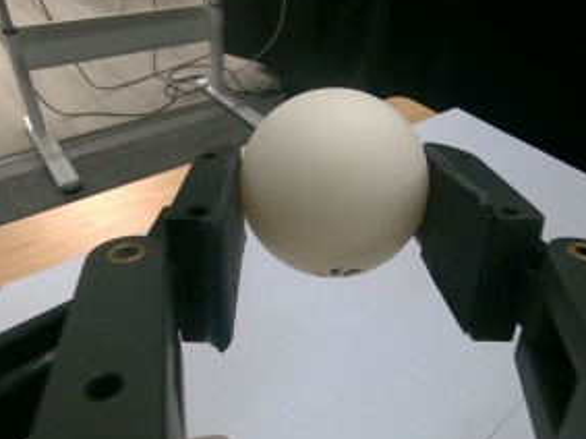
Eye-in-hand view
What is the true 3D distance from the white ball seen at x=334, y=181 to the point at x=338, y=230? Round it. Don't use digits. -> One centimetre.
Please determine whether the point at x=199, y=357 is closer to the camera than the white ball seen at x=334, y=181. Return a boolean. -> False
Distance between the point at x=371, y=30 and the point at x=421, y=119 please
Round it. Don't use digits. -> One hundred two centimetres.
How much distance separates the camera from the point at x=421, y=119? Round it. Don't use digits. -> Sixty-six centimetres.
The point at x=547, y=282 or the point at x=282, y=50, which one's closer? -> The point at x=547, y=282.
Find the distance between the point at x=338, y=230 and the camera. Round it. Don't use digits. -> Ten centimetres.
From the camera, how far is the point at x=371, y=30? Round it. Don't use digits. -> One hundred fifty-four centimetres.
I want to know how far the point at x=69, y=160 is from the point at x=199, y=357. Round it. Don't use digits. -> One hundred fifty-nine centimetres.
